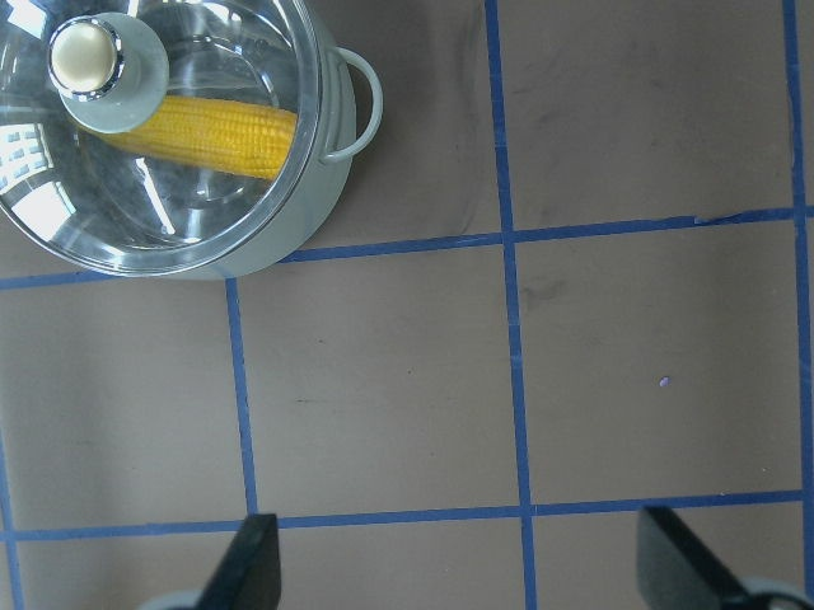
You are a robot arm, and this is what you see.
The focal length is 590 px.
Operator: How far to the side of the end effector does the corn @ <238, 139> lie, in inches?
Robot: My estimate is 5.2 in to the left.
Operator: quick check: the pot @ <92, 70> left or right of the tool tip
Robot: For the pot @ <92, 70>, it's left.
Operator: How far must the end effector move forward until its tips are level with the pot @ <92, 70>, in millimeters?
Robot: Roughly 173 mm ahead of the tips.
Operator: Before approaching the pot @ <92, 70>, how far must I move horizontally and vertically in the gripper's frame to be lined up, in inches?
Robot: The gripper should go 7.3 in to the left and 6.7 in up.
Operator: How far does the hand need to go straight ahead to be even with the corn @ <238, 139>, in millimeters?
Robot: Around 268 mm forward.
